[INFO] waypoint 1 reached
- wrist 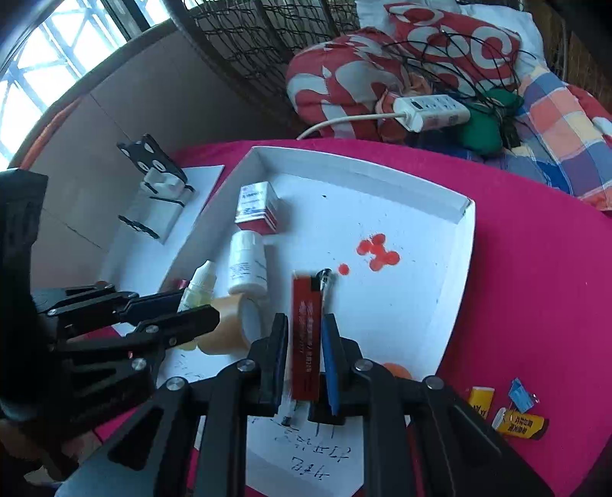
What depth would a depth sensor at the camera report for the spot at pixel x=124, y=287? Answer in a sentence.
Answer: The estimated depth of the spot at pixel x=124, y=287 from the camera is 0.279 meters.
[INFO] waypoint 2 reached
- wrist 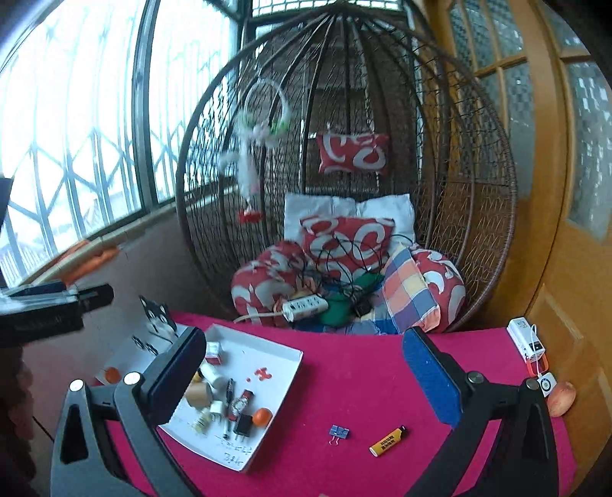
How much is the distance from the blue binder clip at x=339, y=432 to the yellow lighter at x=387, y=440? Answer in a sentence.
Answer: As the crow flies, the blue binder clip at x=339, y=432 to the yellow lighter at x=387, y=440 is 0.091 meters.
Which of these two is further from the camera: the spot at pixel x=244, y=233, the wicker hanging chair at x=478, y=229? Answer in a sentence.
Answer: In this photo, of the spot at pixel x=244, y=233 and the wicker hanging chair at x=478, y=229, the more distant one is the spot at pixel x=244, y=233.
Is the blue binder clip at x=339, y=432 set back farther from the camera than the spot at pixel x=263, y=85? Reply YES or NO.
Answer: NO.
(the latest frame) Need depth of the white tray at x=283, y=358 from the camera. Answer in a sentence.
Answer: Relative to the camera, the white tray at x=283, y=358 sits at a depth of 0.510 meters.
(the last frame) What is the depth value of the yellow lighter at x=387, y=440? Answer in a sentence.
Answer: The scene depth at the yellow lighter at x=387, y=440 is 0.300 meters.
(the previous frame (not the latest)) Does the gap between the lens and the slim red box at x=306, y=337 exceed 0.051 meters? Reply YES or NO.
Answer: YES.
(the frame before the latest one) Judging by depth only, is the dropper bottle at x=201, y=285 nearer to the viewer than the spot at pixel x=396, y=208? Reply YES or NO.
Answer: YES.
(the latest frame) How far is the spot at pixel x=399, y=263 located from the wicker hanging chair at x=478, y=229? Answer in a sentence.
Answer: The 3D distance between the spot at pixel x=399, y=263 and the wicker hanging chair at x=478, y=229 comes to 0.302 meters.
